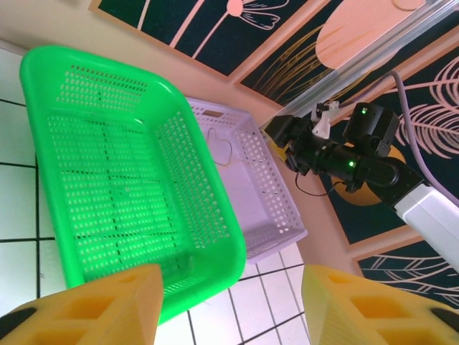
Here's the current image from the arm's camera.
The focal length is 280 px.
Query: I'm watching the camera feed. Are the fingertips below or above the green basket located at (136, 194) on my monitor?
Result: below
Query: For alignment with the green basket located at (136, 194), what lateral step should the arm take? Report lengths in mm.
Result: left by 154
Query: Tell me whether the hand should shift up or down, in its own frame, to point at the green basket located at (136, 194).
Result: down
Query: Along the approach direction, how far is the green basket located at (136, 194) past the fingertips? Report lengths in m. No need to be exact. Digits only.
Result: 0.33
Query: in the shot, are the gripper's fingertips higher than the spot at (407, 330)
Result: yes
